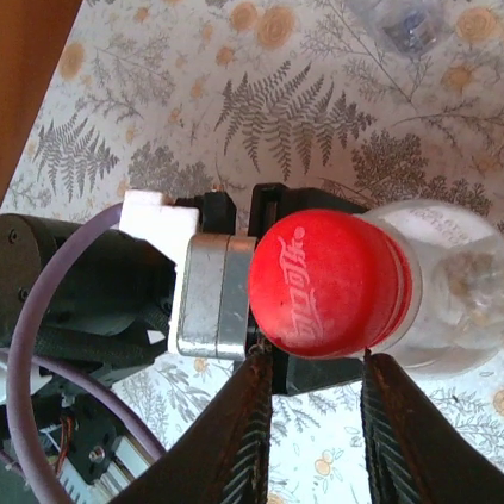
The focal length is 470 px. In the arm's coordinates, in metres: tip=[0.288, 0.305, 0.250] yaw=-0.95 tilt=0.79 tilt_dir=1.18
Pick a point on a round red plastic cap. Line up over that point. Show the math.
Round red plastic cap: pixel (329, 284)
Spot straight below the gripper: (488, 326)
Gap right in the image ≈ 0.008 m (measured parallel to the ground, though from here the point appears left of the landing spot)
Gap up in the image ≈ 0.019 m
Image right, in the arm's axes = (cos(yaw), sin(yaw)) = (cos(-0.95), sin(-0.95)) = (0.582, -0.813)
Image up, in the arm's axes = (-sin(yaw), cos(yaw)) = (0.813, 0.582)
Move = gap right × image right + gap up × image up = 0.008 × (0.582, -0.813) + 0.019 × (0.813, 0.582) = (0.020, 0.005) m
Target = tip + move = (0.288, 0.305) + (0.020, 0.005) = (0.308, 0.310) m
Distance to move = √(0.020² + 0.005²) = 0.021 m
Lined up to begin with (within 0.02 m)? 0.021 ≥ 0.02, so no
